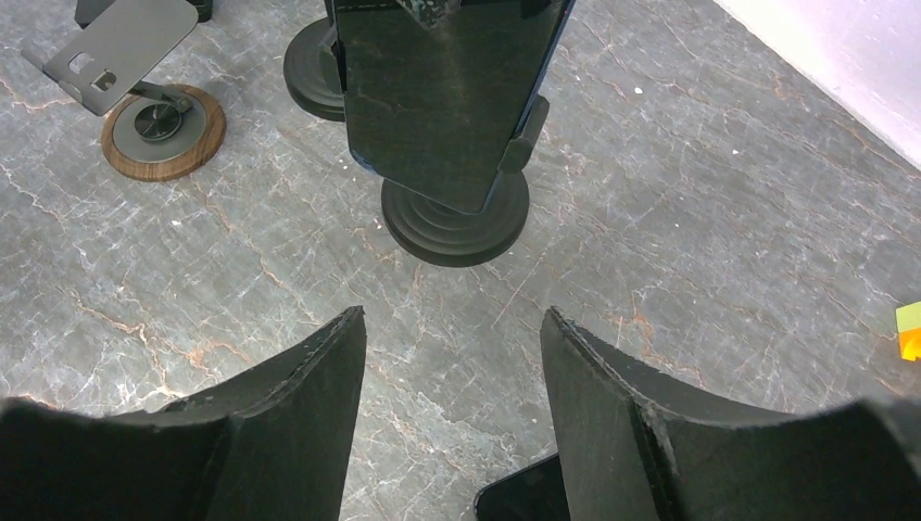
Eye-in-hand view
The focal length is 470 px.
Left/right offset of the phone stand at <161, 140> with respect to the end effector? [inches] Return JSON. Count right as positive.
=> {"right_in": -9.1}
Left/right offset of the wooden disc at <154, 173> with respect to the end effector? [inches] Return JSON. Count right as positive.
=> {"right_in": -9.1}
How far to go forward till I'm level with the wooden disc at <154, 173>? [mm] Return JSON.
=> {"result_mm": 197}
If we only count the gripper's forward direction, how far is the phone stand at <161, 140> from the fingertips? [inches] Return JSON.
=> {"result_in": 8.7}
